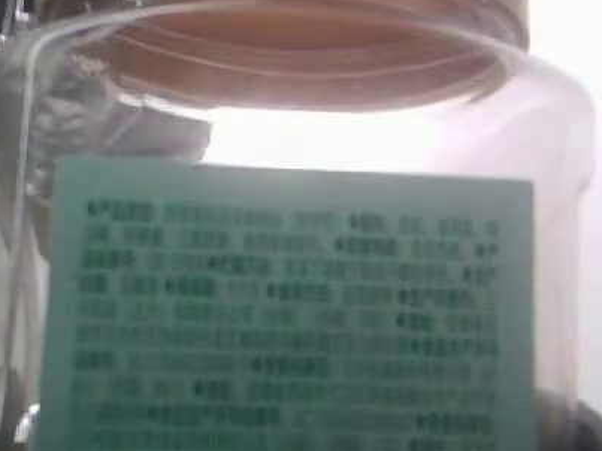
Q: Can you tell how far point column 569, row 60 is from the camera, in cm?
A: approx. 54 cm
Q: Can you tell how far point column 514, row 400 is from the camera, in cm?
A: approx. 8 cm
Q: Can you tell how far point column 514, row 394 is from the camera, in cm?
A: approx. 8 cm
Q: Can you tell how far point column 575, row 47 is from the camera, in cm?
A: approx. 56 cm
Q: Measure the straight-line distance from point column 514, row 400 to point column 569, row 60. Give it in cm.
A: approx. 51 cm
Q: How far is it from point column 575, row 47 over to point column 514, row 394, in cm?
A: approx. 53 cm
